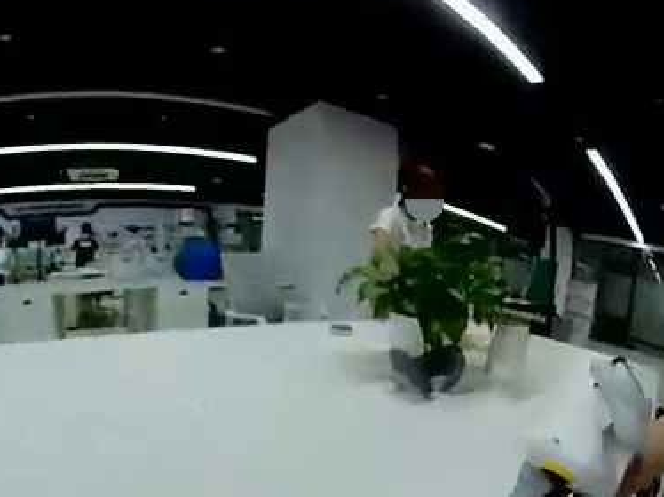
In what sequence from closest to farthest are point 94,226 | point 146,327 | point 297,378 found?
point 297,378 → point 146,327 → point 94,226

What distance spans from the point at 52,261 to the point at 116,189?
1245 millimetres

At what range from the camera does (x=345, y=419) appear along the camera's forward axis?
547mm

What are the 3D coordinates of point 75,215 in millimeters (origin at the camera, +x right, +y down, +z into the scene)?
(-3080, -583, 3853)

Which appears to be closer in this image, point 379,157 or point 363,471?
point 363,471

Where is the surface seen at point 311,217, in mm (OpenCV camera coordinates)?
(-147, -233, 2807)

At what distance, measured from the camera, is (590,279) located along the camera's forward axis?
5085mm

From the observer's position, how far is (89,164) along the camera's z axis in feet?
12.815

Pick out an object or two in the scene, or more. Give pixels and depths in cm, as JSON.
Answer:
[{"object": "cup", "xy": [510, 348], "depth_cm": 75.3}, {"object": "potted plant", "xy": [435, 291], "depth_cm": 76.4}]

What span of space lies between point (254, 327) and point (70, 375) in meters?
0.619

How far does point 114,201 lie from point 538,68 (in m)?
4.598

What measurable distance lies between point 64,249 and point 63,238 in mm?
208

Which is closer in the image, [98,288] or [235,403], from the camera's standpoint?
[235,403]

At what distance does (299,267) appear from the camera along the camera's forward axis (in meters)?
2.864

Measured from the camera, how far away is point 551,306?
5.867 feet

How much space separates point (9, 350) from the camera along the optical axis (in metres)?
0.677

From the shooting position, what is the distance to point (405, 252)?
839 millimetres

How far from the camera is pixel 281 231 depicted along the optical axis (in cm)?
314.1
